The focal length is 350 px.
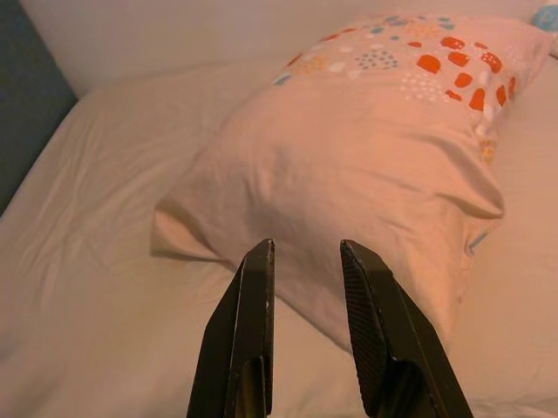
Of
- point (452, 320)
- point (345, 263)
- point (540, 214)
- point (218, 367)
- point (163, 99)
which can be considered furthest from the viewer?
point (163, 99)

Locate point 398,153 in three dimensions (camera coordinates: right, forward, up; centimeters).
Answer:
(12.6, 37.8, 5.8)

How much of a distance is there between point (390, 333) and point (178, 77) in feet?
3.231

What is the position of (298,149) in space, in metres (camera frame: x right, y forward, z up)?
(0.022, 0.413, 0.068)

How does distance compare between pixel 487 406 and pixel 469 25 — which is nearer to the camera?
pixel 487 406

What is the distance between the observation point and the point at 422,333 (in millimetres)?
75

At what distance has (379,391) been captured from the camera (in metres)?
0.074

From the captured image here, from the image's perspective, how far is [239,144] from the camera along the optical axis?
17.97 inches

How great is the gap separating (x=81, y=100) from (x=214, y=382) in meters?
1.050

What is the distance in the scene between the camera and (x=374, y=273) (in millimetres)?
89

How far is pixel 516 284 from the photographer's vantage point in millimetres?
422

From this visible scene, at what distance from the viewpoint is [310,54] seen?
550mm

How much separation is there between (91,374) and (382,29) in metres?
0.642

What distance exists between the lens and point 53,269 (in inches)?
22.40

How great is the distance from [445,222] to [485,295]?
0.450ft

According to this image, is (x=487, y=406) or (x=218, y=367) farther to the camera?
(x=487, y=406)

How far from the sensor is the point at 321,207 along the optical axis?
1.211 feet

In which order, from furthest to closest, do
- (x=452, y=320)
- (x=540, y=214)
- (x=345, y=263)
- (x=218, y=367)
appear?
(x=540, y=214)
(x=452, y=320)
(x=345, y=263)
(x=218, y=367)

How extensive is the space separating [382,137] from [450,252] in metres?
0.141

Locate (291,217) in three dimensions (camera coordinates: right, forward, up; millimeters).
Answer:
(13, 386, -10)

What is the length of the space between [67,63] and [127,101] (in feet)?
0.641

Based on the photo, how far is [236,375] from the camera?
6.5 centimetres

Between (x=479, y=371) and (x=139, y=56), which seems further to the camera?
(x=139, y=56)
